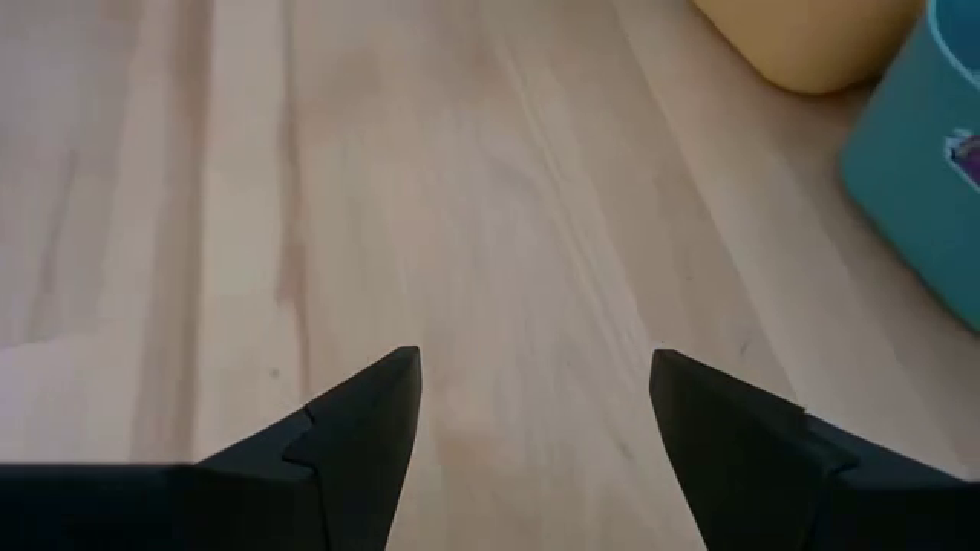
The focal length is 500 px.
### Is 9 centimetres more than the distance from the fingertips to the teal bin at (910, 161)? Return JSON.
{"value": false}

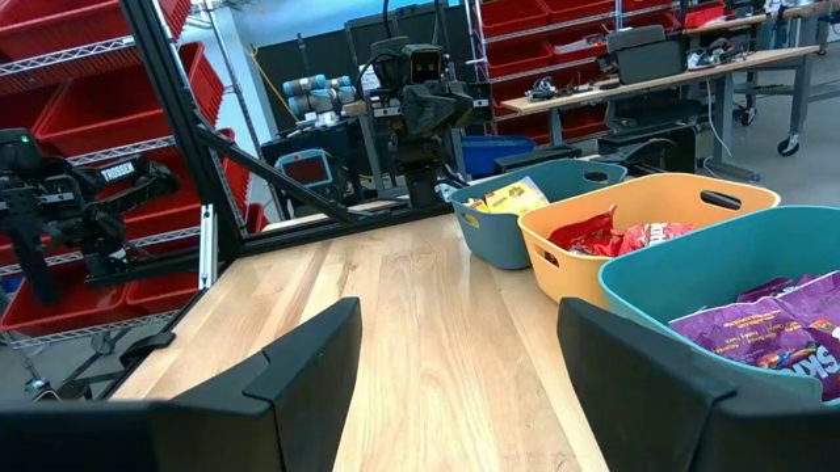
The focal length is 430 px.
### Is 48 centimetres more than the distance from the fingertips to the purple candy packet at (777, 332)? Return JSON.
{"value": true}

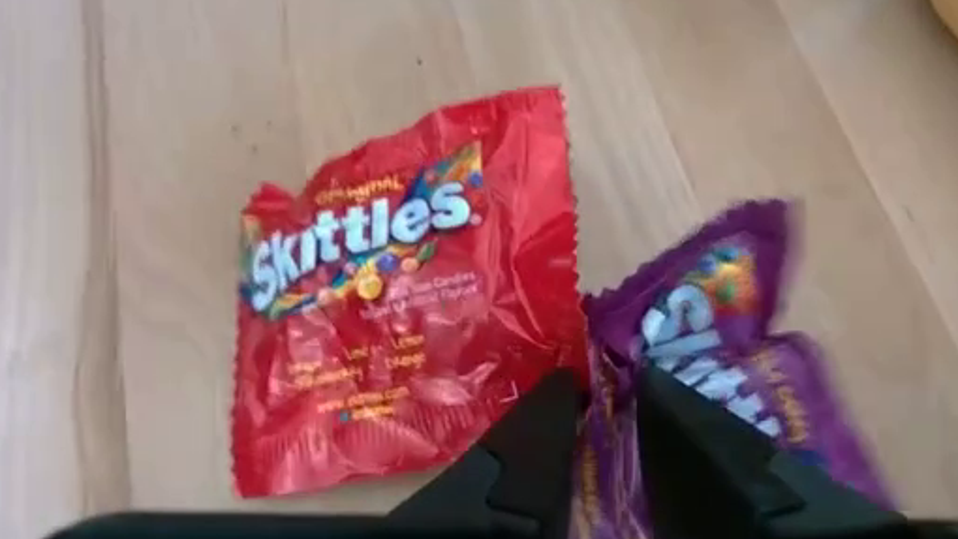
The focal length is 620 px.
### Is 4 centimetres more than the distance from the fingertips to the purple candy packet at (682, 318)? Return JSON.
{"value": true}

